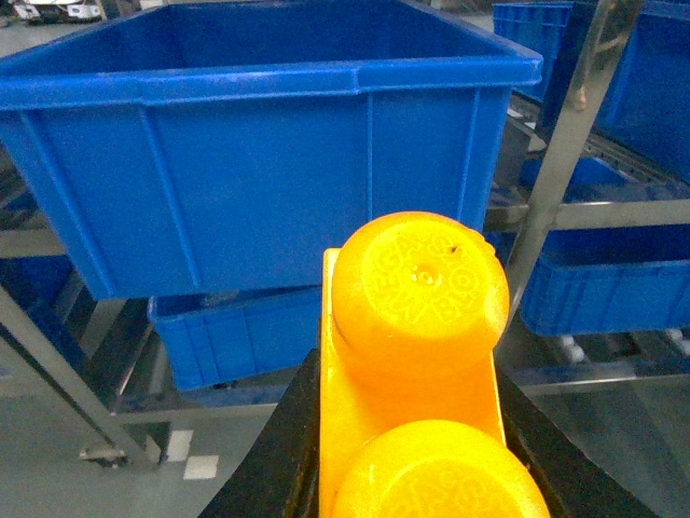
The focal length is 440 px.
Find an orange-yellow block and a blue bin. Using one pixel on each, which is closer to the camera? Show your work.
Orange-yellow block: pixel (415, 288), depth ≈ 6.4 cm
Blue bin: pixel (199, 146), depth ≈ 28.1 cm
Compare the depths: 6.4 < 28.1
Closer: orange-yellow block
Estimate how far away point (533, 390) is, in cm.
80.8
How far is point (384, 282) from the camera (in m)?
0.065
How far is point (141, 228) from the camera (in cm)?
31.8
